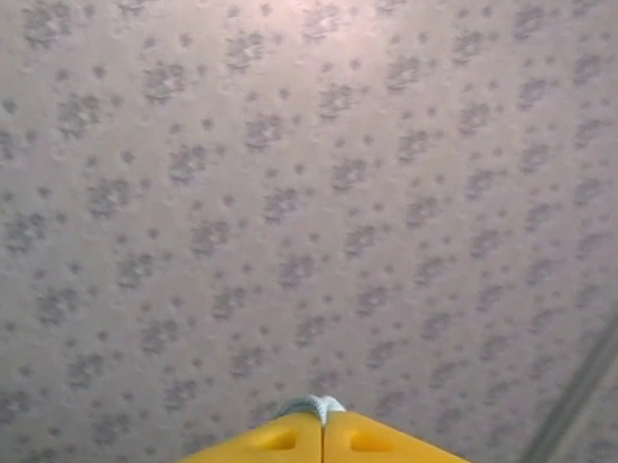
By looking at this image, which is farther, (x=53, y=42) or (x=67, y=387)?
(x=67, y=387)

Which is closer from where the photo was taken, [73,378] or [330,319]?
[73,378]

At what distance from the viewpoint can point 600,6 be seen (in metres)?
0.744

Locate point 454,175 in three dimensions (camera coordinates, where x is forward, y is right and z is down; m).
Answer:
(0.756, 0.182, -0.070)

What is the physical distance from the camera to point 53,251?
2.018ft

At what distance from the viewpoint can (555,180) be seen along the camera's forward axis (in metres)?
0.815

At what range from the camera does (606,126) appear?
814mm

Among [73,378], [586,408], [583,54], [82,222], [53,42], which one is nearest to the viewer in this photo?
[53,42]

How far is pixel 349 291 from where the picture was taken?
76.1 cm

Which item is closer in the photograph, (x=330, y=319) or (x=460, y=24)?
(x=460, y=24)

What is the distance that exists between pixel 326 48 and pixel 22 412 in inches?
20.22

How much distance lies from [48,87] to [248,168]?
0.211 m

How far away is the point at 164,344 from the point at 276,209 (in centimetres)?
20.0

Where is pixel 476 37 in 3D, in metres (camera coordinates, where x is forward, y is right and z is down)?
(0.698, 0.194, -0.225)

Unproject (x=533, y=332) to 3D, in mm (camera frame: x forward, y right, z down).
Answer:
(904, 335, 150)

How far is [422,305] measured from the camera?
81.1cm

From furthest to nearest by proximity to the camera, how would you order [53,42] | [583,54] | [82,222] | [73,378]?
[583,54] > [73,378] > [82,222] > [53,42]

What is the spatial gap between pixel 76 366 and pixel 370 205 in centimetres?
37.9

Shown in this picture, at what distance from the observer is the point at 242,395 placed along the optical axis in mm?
760

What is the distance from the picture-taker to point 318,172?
2.260 feet

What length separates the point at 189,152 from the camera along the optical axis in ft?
2.063

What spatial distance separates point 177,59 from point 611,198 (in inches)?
25.09

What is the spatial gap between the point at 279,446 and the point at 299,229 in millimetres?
625
